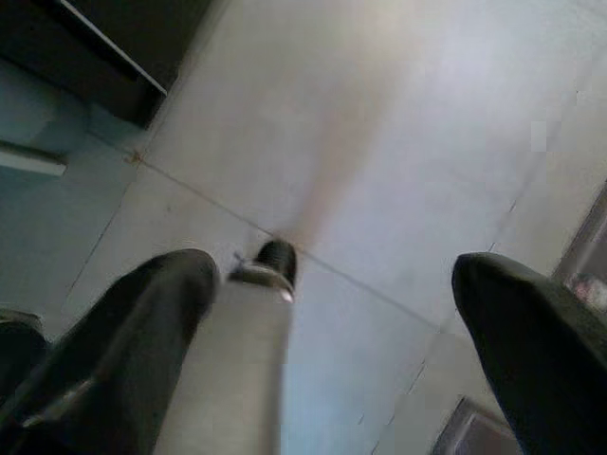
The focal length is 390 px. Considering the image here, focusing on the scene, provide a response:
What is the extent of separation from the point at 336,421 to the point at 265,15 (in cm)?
67.6

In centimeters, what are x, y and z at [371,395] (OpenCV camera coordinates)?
(11.2, 28.8, 63.8)

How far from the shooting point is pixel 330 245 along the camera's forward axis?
2.053 feet

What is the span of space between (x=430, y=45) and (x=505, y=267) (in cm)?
63.0

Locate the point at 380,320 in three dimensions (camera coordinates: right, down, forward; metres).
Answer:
(0.126, 0.161, 0.631)

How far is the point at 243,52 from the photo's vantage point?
61.7 cm

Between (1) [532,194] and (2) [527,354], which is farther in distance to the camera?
(1) [532,194]

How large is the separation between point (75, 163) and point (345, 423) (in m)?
0.63

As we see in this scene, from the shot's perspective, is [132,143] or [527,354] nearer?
[527,354]

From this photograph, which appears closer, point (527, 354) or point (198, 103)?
point (527, 354)

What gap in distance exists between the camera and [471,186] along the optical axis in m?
0.62

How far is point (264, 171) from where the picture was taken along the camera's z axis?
626 mm

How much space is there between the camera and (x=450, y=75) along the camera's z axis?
621mm

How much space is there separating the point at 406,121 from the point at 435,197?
0.13 m

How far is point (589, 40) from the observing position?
0.61 meters

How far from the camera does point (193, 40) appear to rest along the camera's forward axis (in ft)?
2.01

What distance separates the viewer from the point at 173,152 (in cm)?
63.0

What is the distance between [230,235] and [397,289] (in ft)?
0.94

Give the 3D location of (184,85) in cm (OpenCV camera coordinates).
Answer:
(-19.5, -22.4, 62.3)

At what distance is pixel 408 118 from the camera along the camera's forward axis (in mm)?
620

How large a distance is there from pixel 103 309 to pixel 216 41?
0.64 m
